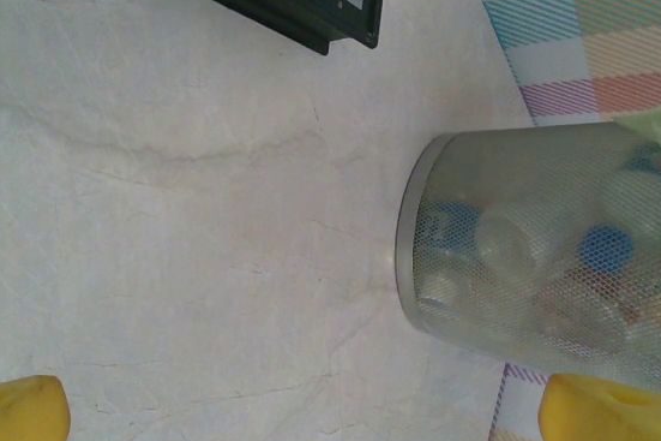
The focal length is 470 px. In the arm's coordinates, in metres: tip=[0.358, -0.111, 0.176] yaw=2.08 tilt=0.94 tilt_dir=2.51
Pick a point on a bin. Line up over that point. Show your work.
Bin: pixel (523, 245)
Spot straight below the gripper: (3, 283)
Gap right in the image ≈ 0.312 m
Gap up in the image ≈ -0.014 m (measured parallel to the ground, though from here the point appears above the landing spot)
Image right, in the arm's axes = (cos(yaw), sin(yaw)) = (cos(2.08), sin(2.08)) = (-0.487, 0.873)
Image up, in the arm's axes = (-sin(yaw), cos(yaw)) = (-0.873, -0.487)
Move = gap right × image right + gap up × image up = 0.312 × (-0.487, 0.873) + (-0.014) × (-0.873, -0.487) = (-0.140, 0.279) m
Goal = tip + move = (0.358, -0.111) + (-0.140, 0.279) = (0.218, 0.168) m
Distance to move = √((-0.140)² + 0.279²) = 0.312 m
Lined up already (within 0.02 m)? 0.312 ≥ 0.02, so no
